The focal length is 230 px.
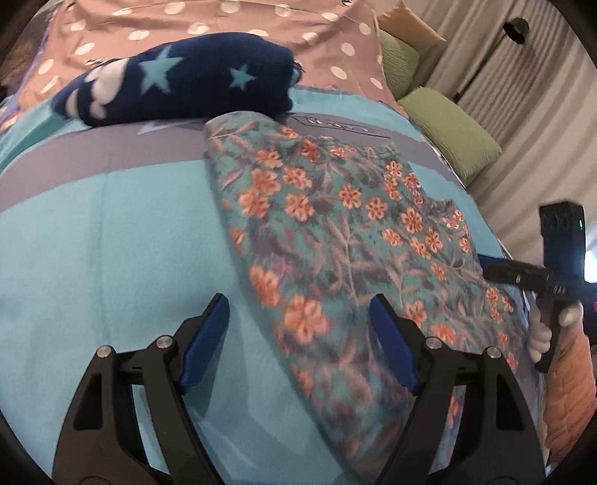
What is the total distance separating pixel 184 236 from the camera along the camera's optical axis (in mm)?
114

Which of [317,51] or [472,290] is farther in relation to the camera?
[317,51]

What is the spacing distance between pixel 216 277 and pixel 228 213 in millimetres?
39

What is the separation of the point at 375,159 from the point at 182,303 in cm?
21.7

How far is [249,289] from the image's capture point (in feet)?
0.376

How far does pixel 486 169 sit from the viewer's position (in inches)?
33.67

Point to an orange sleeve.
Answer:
(571,391)

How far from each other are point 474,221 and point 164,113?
0.445 m

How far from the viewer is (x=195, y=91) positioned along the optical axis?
172mm

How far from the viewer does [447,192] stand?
0.947ft

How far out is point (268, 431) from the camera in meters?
0.073

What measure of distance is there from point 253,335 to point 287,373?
2.5 cm

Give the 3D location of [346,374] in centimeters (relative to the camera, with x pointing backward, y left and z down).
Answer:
(-9.3, -2.3, 6.6)

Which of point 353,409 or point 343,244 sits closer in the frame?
point 353,409

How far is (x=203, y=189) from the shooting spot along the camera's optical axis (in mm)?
140

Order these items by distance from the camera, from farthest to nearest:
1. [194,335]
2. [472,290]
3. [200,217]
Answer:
[472,290] → [200,217] → [194,335]

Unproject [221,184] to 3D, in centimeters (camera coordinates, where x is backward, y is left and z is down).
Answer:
(-13.9, 4.9, -3.3)

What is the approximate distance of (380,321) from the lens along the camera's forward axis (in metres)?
0.100
